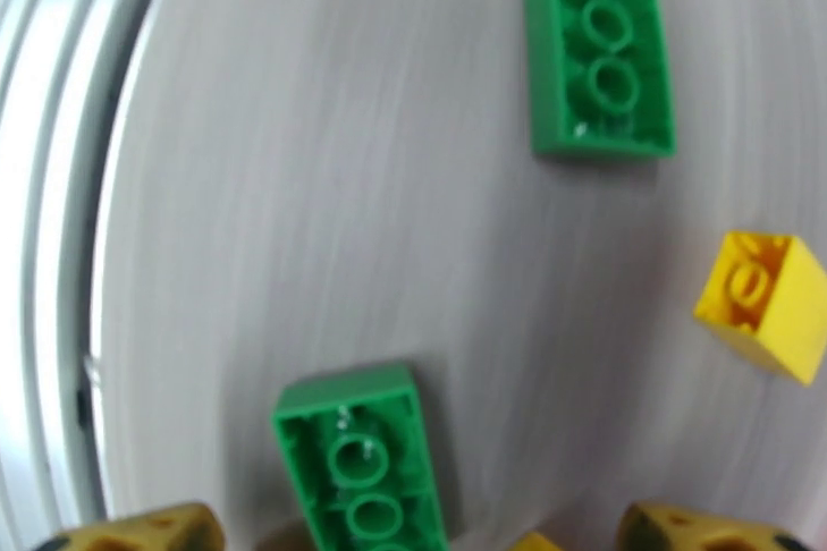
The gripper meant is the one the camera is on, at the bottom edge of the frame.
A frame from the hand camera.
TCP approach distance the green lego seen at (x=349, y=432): 2 centimeters
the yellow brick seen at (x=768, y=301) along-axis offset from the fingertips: 4 centimeters
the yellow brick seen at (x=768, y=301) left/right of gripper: Right
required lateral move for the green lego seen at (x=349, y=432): Left
